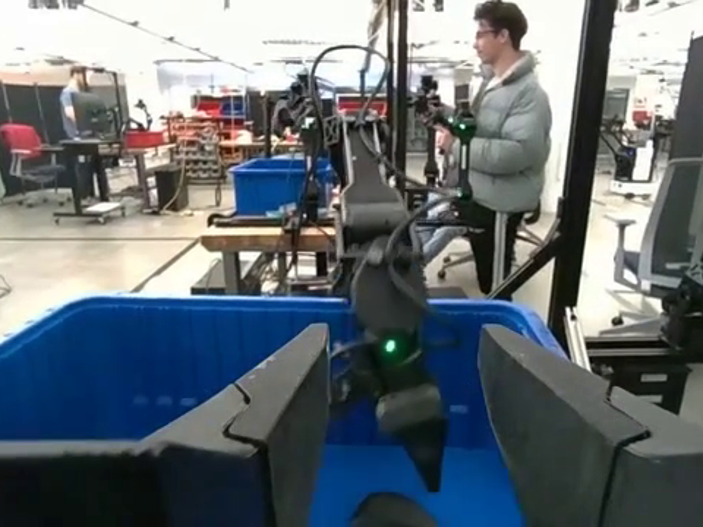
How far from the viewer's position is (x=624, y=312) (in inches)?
119.29

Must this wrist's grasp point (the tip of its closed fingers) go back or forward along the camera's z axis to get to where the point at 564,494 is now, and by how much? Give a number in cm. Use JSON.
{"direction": "back", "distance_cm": 4.0}

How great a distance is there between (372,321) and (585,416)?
0.39 m

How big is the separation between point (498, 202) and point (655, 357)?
5.262 feet

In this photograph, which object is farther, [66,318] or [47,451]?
[66,318]

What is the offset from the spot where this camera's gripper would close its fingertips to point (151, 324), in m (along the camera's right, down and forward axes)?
(-0.264, 0.056, 0.494)

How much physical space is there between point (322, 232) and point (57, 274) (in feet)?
9.89

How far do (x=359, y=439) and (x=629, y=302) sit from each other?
3.24 metres

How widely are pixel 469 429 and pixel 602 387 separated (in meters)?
0.57

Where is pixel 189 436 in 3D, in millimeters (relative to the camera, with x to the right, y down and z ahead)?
(-20, 22, 60)

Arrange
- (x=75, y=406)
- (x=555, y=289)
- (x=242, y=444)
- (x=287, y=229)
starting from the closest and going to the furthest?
(x=242, y=444) < (x=75, y=406) < (x=555, y=289) < (x=287, y=229)

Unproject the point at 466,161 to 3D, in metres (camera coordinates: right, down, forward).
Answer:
(0.565, -0.498, 2.308)

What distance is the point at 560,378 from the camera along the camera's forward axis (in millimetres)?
75

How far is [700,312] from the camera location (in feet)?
2.65

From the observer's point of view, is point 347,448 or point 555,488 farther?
point 347,448

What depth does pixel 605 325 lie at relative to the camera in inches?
114.54

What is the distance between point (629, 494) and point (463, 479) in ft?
1.83

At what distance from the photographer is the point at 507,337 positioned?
94mm

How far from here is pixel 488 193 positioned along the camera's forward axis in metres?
2.35

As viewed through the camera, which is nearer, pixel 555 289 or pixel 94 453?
pixel 94 453

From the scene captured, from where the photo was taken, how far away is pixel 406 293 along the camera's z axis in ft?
1.43

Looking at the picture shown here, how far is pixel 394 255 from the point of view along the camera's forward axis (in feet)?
1.48

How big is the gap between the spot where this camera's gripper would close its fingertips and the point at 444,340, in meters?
0.49

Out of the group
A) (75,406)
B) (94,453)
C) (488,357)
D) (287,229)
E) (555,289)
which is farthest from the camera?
(287,229)

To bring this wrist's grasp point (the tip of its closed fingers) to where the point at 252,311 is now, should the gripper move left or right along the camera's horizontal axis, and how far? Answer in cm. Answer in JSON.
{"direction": "left", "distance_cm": 13.4}

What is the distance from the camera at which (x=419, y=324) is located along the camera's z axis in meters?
0.44

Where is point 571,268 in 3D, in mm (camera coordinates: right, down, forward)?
(366, 8, 770)
